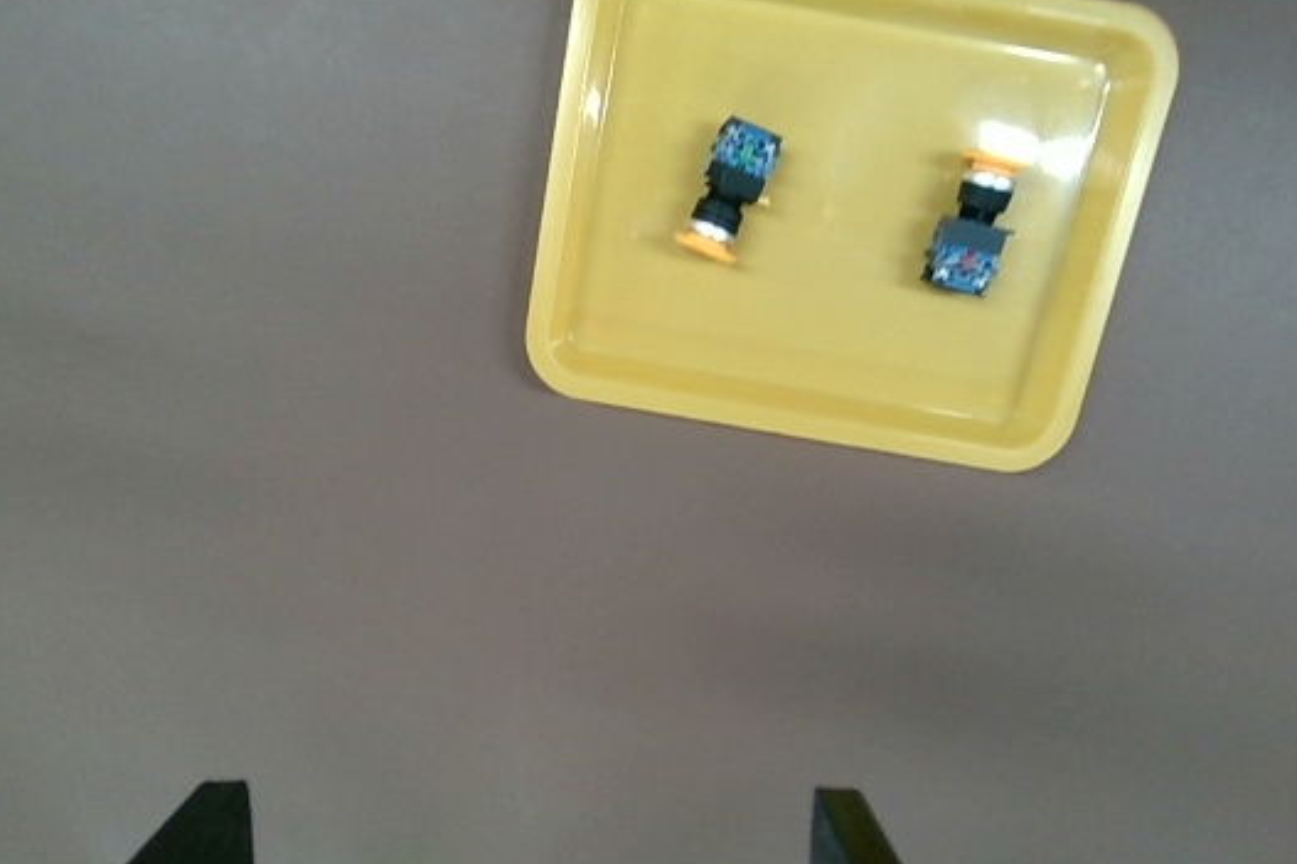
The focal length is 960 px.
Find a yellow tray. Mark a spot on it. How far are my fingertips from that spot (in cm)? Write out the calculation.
Where the fingertips would meet: pixel (541, 808), depth ≈ 16.4 cm
Yellow tray: pixel (884, 65), depth ≈ 54.7 cm
Ahead = object depth − fingertip depth = 54.7 − 16.4 = 38.3 cm
Right of the fingertips ≈ 17.3 cm
Down from the fingertips ≈ -28.9 cm
Total distance = √(ahead² + right² + down²) = √(38.3² + 17.3² + (-28.9)²) = 51.0 cm
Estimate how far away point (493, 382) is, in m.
0.603
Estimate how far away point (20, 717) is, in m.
0.680
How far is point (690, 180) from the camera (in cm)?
56.8
